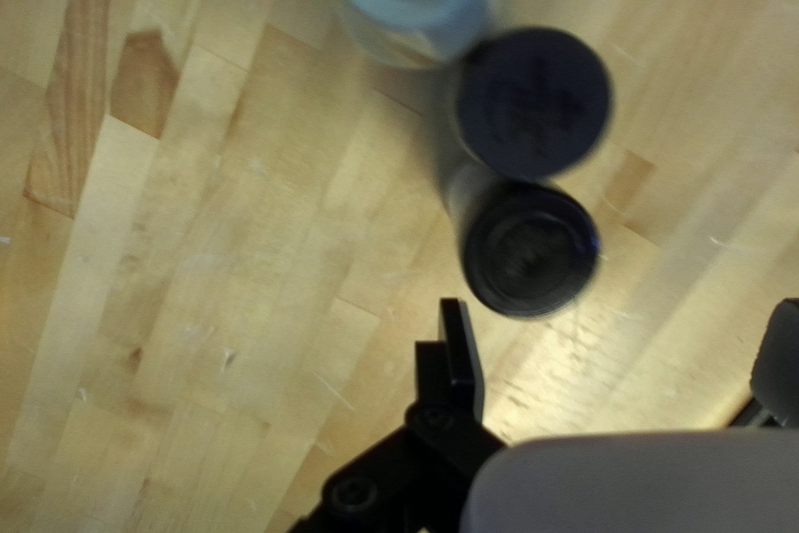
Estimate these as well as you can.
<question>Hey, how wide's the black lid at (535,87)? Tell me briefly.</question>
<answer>I'd put it at 4.2 centimeters.</answer>
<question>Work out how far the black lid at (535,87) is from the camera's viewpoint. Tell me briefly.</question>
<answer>14.5 centimeters from the camera.</answer>
